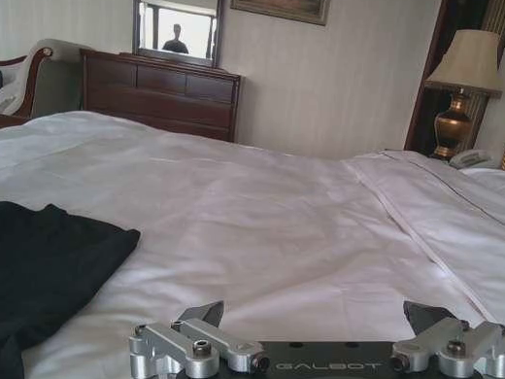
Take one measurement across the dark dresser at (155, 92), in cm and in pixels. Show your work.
Real size: about 114.1 cm
Opposite edges: (83, 80), (236, 107)
Size in the image = sqrt((236 - 83)^2 + (107 - 80)^2) = 155 px
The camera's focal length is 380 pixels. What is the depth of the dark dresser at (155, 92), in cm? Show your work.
Distance from the camera = focal length * real size / size in the image = 380 * 114.1 / 155 = 279.7 cm
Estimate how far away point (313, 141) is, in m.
3.563
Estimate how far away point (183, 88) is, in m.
2.877
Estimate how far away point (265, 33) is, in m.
3.225
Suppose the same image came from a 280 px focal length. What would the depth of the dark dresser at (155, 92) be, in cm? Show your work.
Distance from the camera = focal length * real size / size in the image = 280 * 114.1 / 155 = 206.1 cm
